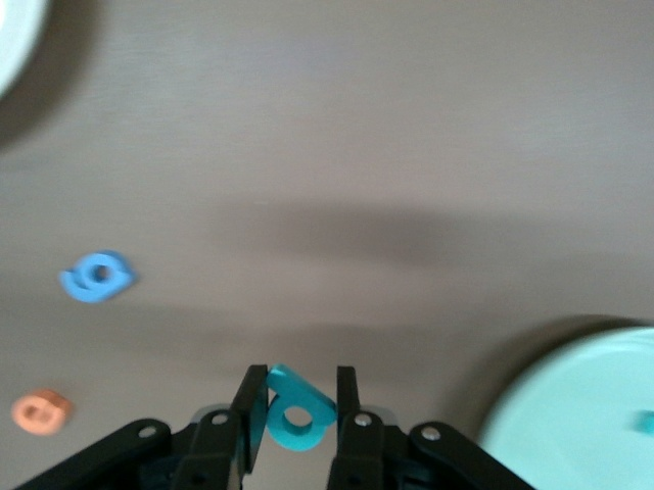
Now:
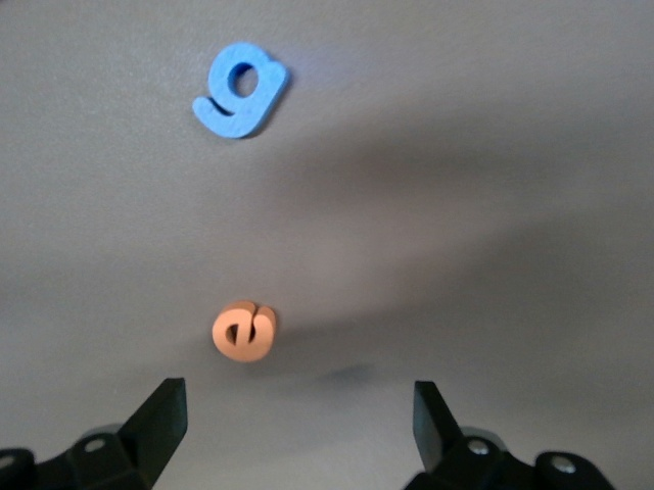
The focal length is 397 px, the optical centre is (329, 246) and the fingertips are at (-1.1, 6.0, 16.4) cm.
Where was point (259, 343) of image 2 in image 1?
[48, 425]
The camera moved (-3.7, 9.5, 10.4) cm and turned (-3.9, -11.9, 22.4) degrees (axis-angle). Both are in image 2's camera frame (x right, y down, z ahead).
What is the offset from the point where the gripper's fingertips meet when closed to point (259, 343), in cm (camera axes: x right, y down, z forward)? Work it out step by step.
Same point in image 1: (48, 425)
Lens distortion: small
With the camera's turn undone = (48, 425) rotated by (3.9, 11.9, -22.4) degrees = (232, 446)
Disparity in y = 446 - 343 = 103 px
Pixels from centre = 446 - 246 = 200 px
Depth = (focal length × move down - pixels from centre × move ahead) / disparity = (397 × 9.5 - 200 × 10.4) / 103 = (3771.5 - 2080) / 103 = 1691.5 / 103 = 16.4 cm
Right of the camera = (x - centre x) × depth / focal length = (259 - 329) × 16.4 / 397 = -2.9 cm
Down from the camera = (y - centre y) × depth / focal length = (343 - 246) × 16.4 / 397 = 4.0 cm
Offset = (right, down, depth) - fingertips = (-2.9, 4.0, 16.4) - (-1.1, 6.0, 16.4) = (-1.8, -2.0, 0.0) cm
Would the fingertips close on that exact spot? no
